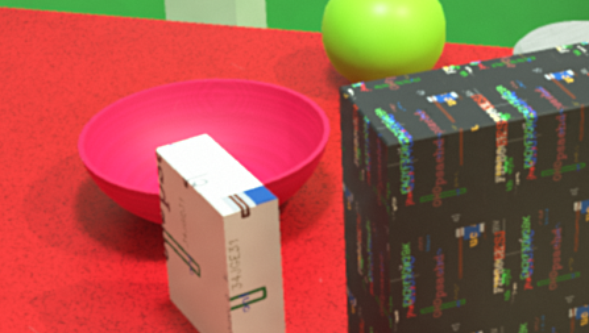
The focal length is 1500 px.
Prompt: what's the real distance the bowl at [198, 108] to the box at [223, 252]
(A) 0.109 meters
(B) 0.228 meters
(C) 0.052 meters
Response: B

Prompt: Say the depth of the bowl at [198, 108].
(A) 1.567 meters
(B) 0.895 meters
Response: B

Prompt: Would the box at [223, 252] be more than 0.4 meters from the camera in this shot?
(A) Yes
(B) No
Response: A

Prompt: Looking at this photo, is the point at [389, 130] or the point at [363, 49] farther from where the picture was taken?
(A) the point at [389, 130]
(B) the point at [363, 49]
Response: B

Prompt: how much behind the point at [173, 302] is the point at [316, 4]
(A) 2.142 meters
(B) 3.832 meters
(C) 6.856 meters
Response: A

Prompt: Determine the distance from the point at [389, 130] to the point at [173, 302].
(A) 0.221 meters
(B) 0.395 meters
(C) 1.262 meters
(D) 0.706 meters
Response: A

